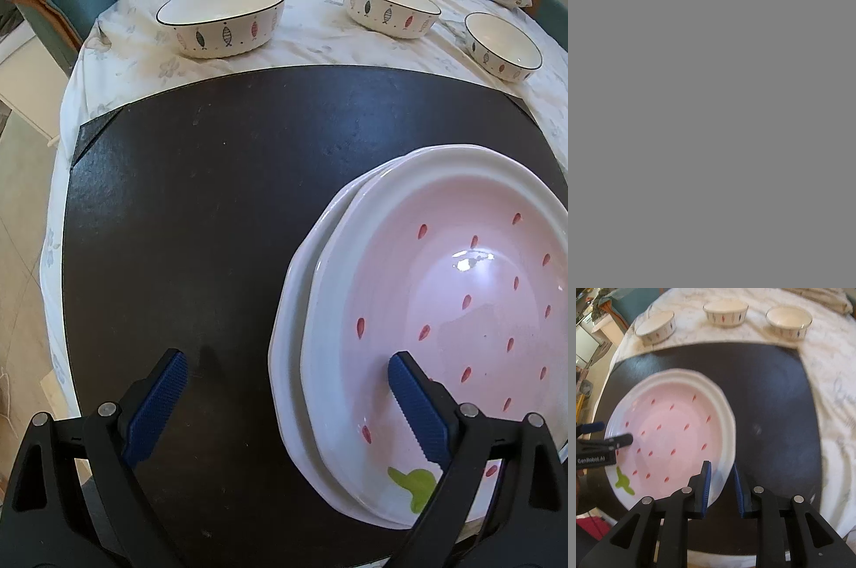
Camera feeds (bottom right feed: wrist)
which is nearer, the point at column 674, row 343 or the mat at column 769, row 395
A) the mat at column 769, row 395
B) the point at column 674, row 343
A
At what distance from the camera does the green leaf at column 622, row 482 appear?
A) 15 cm
B) 22 cm
A
Tell me the distance from the viewpoint to the point at column 666, row 329.
A) 43 cm
B) 14 cm
C) 76 cm
D) 24 cm
D
What's the depth of the point at column 740, row 331 in this frame?
A) 25 cm
B) 12 cm
A
Which has more distance from the camera: the point at column 687, row 471 or the point at column 720, row 366?
A) the point at column 720, row 366
B) the point at column 687, row 471
A
Depth of the point at column 723, row 526 from the viewer?
A) 31 cm
B) 15 cm
B
